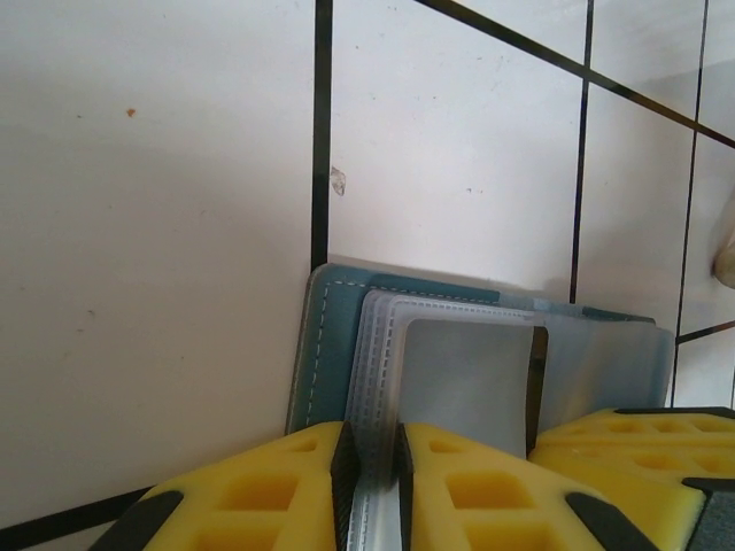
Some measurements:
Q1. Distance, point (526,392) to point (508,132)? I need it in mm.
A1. 71mm.

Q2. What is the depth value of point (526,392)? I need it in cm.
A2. 12.3cm.

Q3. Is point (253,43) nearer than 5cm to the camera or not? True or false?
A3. False.

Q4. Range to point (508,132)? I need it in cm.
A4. 12.5cm.

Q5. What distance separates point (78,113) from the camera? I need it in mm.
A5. 65mm.

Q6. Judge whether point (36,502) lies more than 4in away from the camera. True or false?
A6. False.

